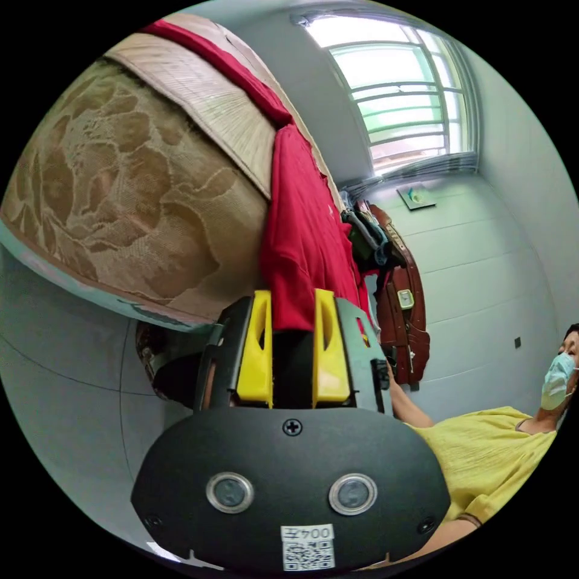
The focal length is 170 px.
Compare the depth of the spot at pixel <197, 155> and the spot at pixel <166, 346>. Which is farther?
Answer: Between the spot at pixel <197, 155> and the spot at pixel <166, 346>, the object deeper in the scene is the spot at pixel <166, 346>.
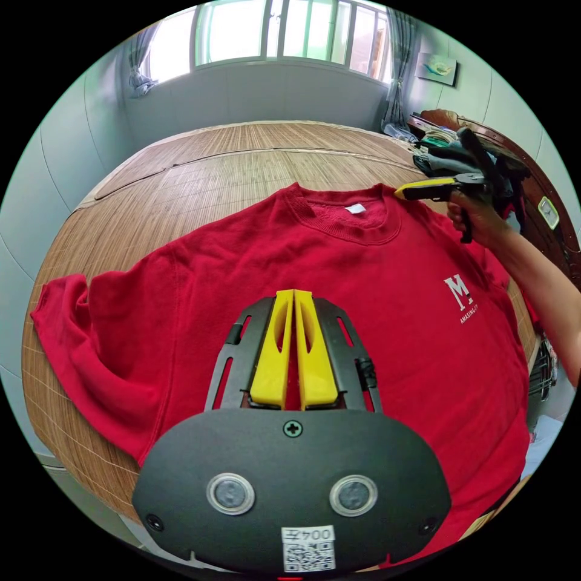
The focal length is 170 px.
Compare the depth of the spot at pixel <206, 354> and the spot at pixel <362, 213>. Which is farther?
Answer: Between the spot at pixel <206, 354> and the spot at pixel <362, 213>, the object deeper in the scene is the spot at pixel <362, 213>.
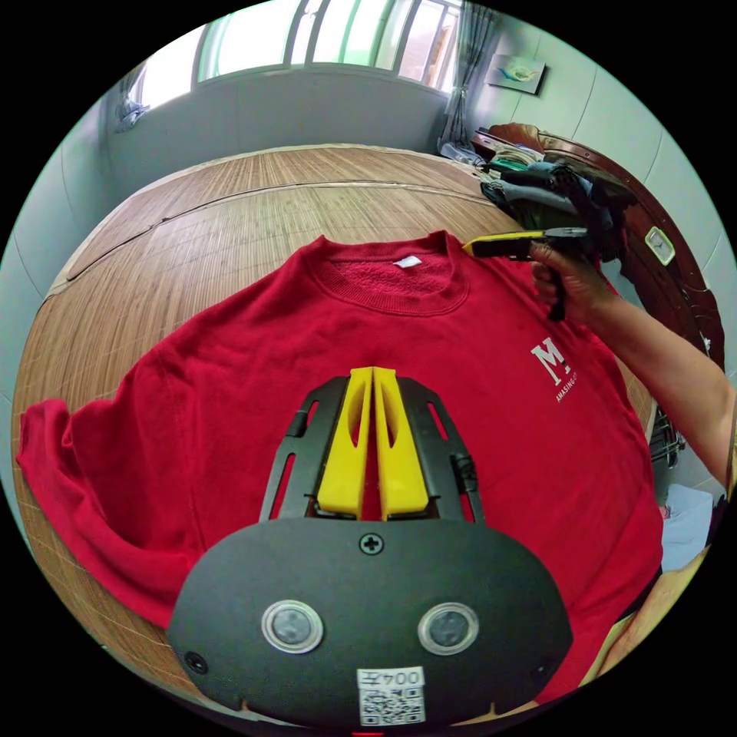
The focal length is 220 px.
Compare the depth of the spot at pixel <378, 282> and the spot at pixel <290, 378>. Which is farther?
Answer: Between the spot at pixel <378, 282> and the spot at pixel <290, 378>, the object deeper in the scene is the spot at pixel <378, 282>.
